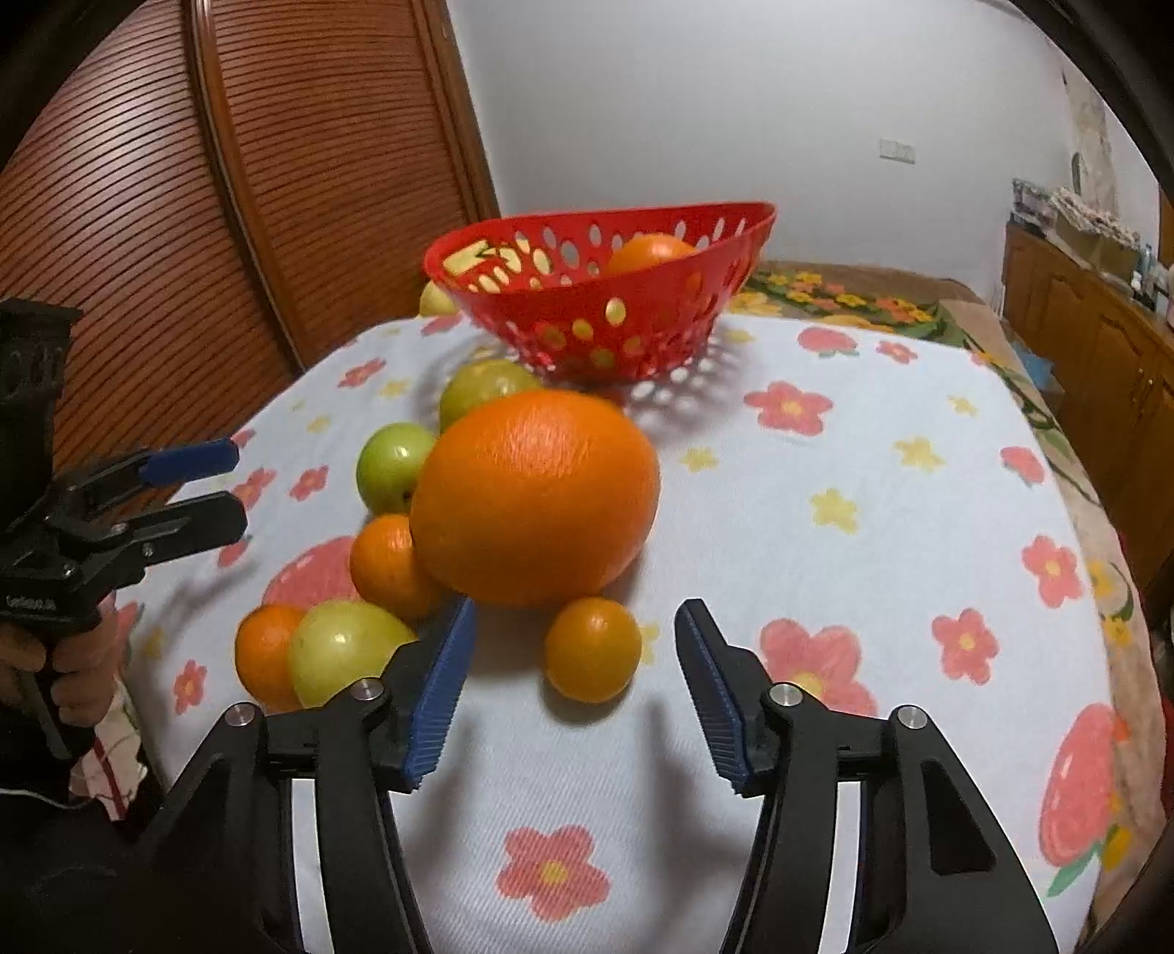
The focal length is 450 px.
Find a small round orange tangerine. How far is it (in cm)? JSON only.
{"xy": [593, 646], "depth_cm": 13.2}
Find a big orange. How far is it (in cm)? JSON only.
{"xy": [535, 500], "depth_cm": 12.9}
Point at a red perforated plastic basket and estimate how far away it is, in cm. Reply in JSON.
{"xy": [660, 323], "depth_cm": 23.0}
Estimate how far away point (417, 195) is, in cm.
95.4
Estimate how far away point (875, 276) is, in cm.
102.1
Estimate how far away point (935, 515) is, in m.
0.17
